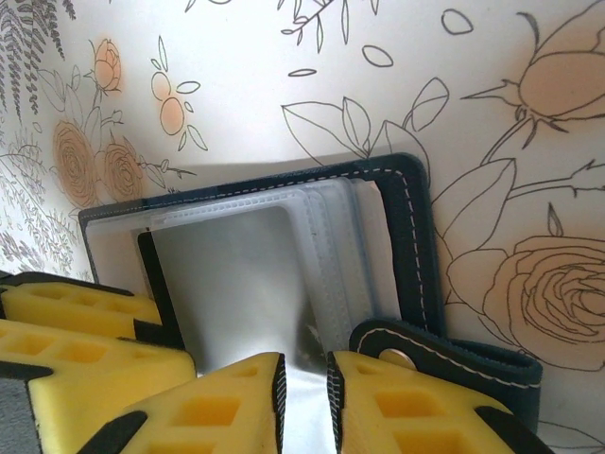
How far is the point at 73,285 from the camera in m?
0.13

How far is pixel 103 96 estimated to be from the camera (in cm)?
13.8

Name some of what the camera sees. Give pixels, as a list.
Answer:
- clear plastic sleeves (331, 237)

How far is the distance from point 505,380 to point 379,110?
0.06 m

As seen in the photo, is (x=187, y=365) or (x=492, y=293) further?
(x=187, y=365)

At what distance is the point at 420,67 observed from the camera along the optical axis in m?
0.07

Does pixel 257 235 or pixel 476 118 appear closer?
pixel 476 118

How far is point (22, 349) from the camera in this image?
0.294ft

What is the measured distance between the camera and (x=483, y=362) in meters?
0.07

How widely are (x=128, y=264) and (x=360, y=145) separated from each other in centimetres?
10.1

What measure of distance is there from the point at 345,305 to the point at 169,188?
77mm

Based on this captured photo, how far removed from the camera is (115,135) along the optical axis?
0.457 ft

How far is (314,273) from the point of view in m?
0.09

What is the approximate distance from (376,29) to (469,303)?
59 millimetres

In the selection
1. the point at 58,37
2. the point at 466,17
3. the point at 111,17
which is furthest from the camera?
the point at 58,37

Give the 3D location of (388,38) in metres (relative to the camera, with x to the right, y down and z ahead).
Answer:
(0.016, -0.037, 0.072)

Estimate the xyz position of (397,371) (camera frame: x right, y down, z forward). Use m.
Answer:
(0.019, 0.030, 0.077)

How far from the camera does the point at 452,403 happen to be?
2.51 inches
